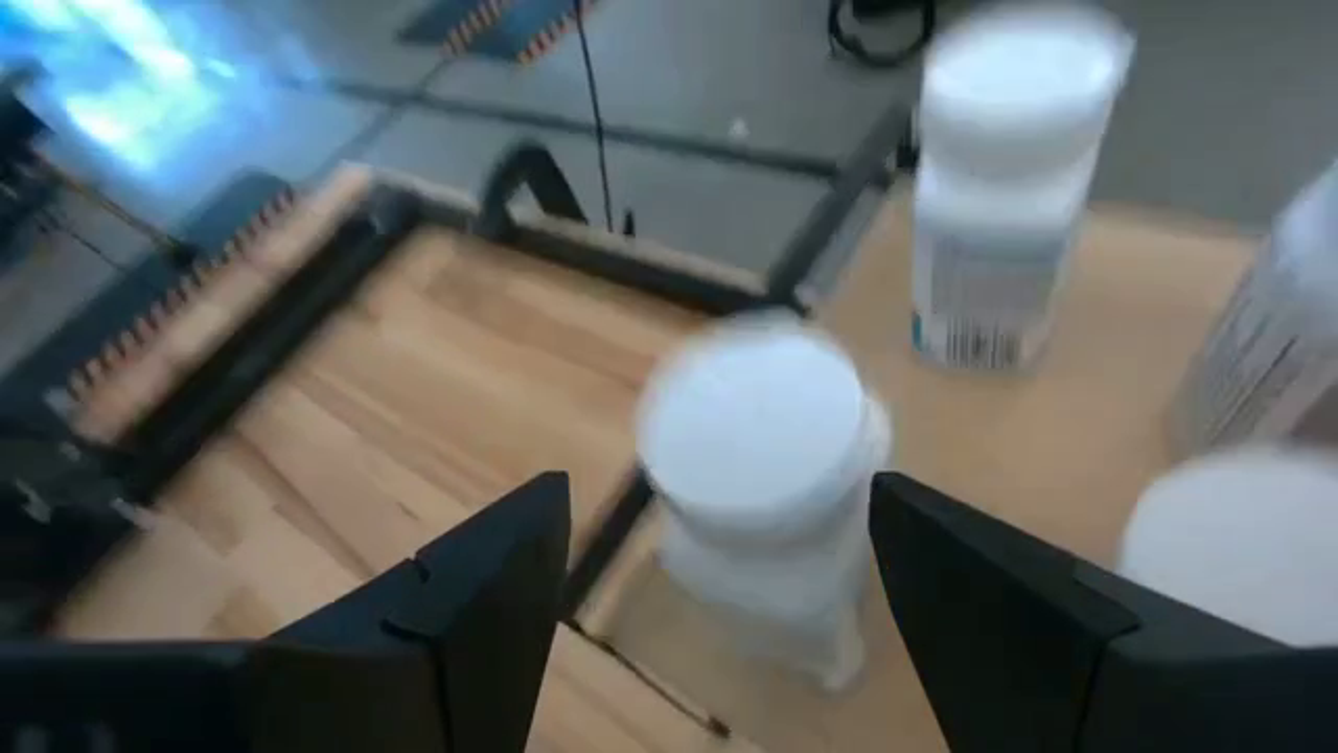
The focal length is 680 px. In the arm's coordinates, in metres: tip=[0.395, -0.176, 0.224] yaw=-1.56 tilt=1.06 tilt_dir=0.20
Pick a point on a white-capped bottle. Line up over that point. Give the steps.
White-capped bottle: pixel (757, 492)
Going straight down, the gripper lands at: (729, 497)
Error right in the picture ≈ 0.004 m
Error up in the picture ≈ 0.000 m
Picture right, in the arm's axes = (cos(yaw), sin(yaw)) = (cos(-1.56), sin(-1.56)) = (0.011, -1.000)
Picture up, in the arm's axes = (-sin(yaw), cos(yaw)) = (1.000, 0.011)
Move = error right * picture right + error up * picture up = 0.004 * (0.011, -1.000) + 0.000 * (1.000, 0.011) = (0.000, -0.004) m
Goal = tip + move = (0.395, -0.176) + (0.000, -0.004) = (0.395, -0.180) m
Distance to move = sqrt(0.000^2 + (-0.004)^2) = 0.004 m
Already lined up (within 0.02 m)? 0.004 < 0.02, so yes
